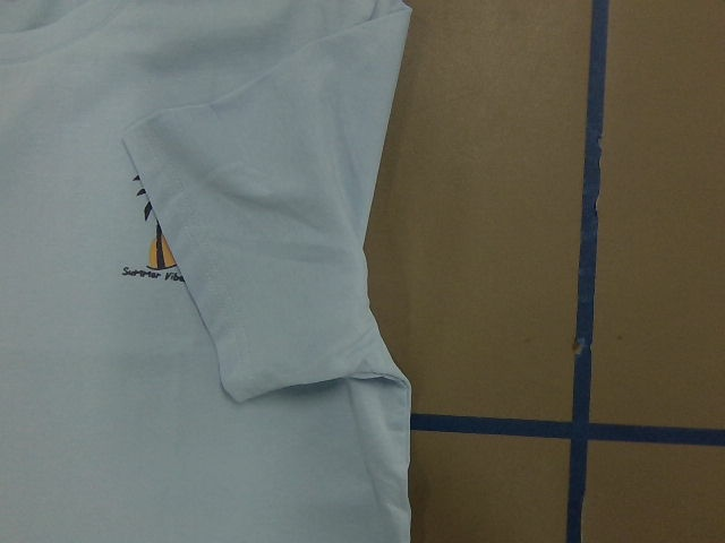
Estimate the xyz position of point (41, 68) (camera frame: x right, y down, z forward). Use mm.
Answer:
(-200, -125, 324)

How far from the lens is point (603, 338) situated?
31.2 centimetres

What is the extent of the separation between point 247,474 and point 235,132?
0.207 metres

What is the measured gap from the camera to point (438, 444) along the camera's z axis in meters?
0.313

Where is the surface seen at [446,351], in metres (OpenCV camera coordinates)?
(0.050, 0.049, 0.314)

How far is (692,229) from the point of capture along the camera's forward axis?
0.313 meters

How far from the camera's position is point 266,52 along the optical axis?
0.323 m

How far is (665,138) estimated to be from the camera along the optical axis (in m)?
0.315

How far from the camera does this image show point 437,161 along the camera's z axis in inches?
12.51

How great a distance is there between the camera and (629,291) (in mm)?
313

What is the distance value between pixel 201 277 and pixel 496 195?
185mm

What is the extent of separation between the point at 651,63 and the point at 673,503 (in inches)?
10.40

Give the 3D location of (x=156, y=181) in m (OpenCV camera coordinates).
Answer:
(-0.126, -0.054, 0.319)

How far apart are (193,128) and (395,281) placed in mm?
156

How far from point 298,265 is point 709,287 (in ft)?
0.809

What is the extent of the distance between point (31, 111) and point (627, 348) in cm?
39.1

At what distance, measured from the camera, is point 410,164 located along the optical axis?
0.318 m

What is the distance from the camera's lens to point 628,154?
0.315 m
